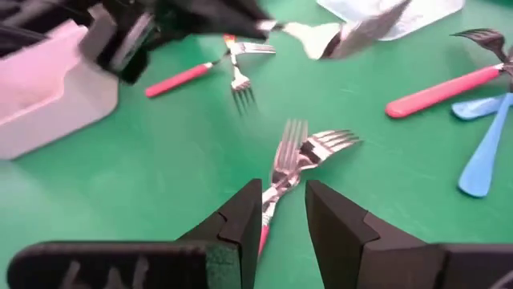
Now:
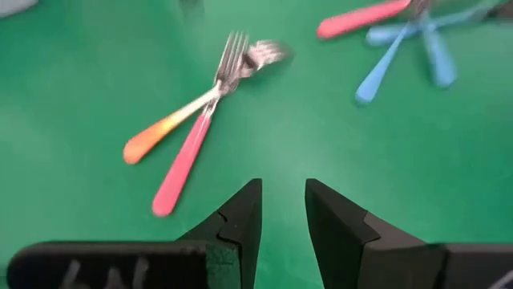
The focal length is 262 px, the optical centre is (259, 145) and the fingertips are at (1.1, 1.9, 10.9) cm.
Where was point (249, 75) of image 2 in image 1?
[313, 166]
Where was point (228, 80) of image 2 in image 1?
[286, 176]
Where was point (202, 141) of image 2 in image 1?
[263, 246]
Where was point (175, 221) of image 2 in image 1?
out of view
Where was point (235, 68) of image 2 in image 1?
[295, 161]
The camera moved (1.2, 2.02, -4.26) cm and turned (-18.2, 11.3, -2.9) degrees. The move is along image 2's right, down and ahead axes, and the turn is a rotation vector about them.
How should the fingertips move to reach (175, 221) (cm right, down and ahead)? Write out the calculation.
Same point in image 1: out of view, so can't triangulate
Depth by eye ≈ 23.1 cm
Right of the camera = (x - centre x) · depth / focal length = (175 - 259) · 23.1 / 262 = -7.4 cm
Down from the camera = (y - centre y) · depth / focal length = (221 - 145) · 23.1 / 262 = 6.7 cm
From the fingertips = (right, down, depth) - fingertips = (-7.4, 6.7, 23.1) - (1.1, 1.9, 10.9) = (-8.5, 4.8, 12.2) cm
Is that point where the fingertips would close? no
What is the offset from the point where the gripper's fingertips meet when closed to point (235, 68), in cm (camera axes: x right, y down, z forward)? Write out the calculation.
Same point in image 1: (295, 161)
Lens distortion: small
Without the rotation = (295, 161) rotated by (18.2, -11.3, 2.9) degrees = (244, 77)
Parallax in x = 244 - 235 = 9 px, too small to triangulate
Depth by eye ≈ 27.5 cm
Right of the camera = (x - centre x) · depth / focal length = (235 - 259) · 27.5 / 262 = -2.5 cm
Down from the camera = (y - centre y) · depth / focal length = (68 - 145) · 27.5 / 262 = -8.1 cm
From the fingertips = (right, down, depth) - fingertips = (-2.5, -8.1, 27.5) - (1.1, 1.9, 10.9) = (-3.6, -10.0, 16.6) cm
Is that point where the fingertips would close? no
